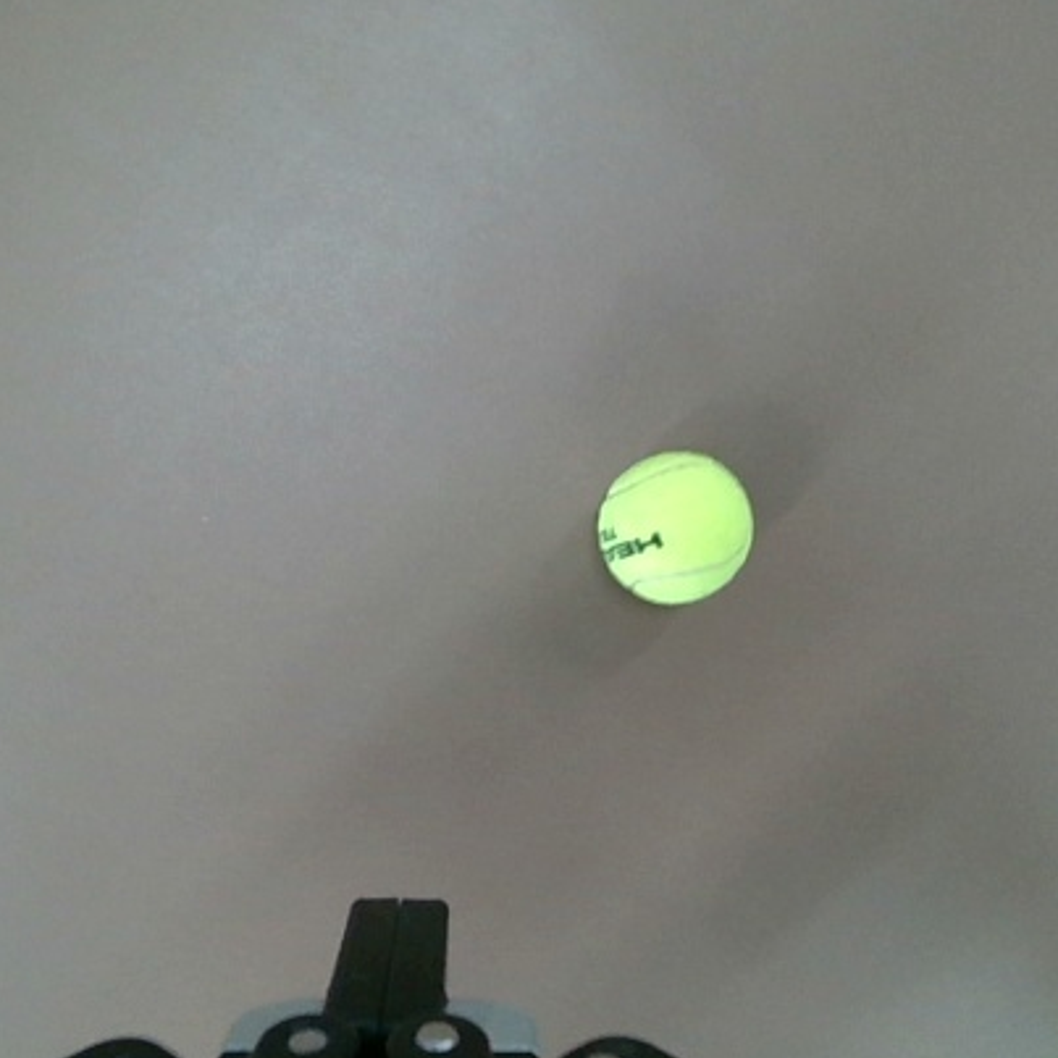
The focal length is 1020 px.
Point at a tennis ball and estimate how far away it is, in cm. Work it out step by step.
Location: (676, 521)
Edges: (599, 529), (752, 529)
Span in pixels = 752 - 599 = 153 px
Real span: about 6.3 cm
Distance = focal length * real span / span in pixels = 1020 * 6.3 / 153 = 42.0 cm
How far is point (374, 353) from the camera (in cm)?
45.6
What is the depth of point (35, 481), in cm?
46.4
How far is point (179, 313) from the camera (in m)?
0.45
